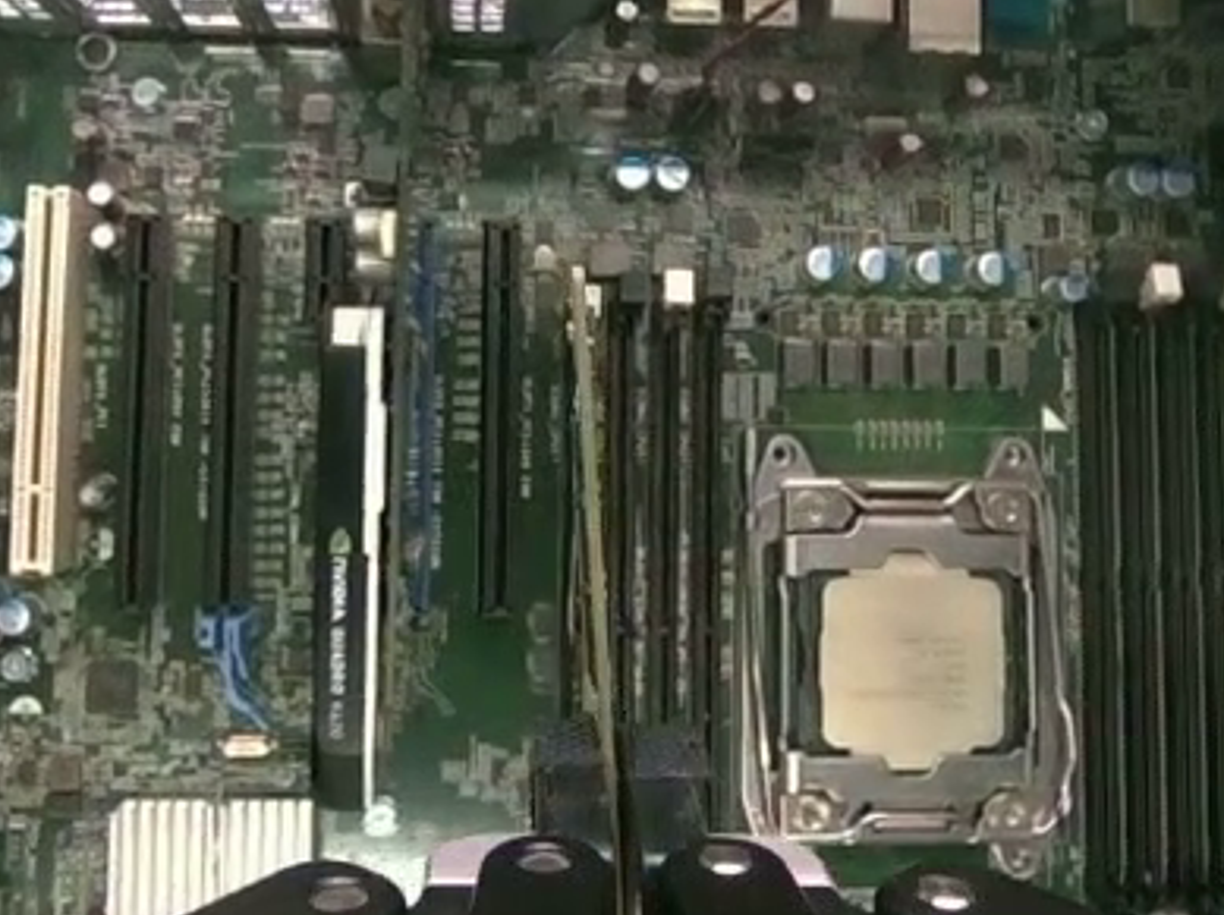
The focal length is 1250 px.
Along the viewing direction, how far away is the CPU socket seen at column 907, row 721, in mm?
Approx. 284 millimeters
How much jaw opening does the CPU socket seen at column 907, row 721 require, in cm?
Approx. 7.4 centimeters
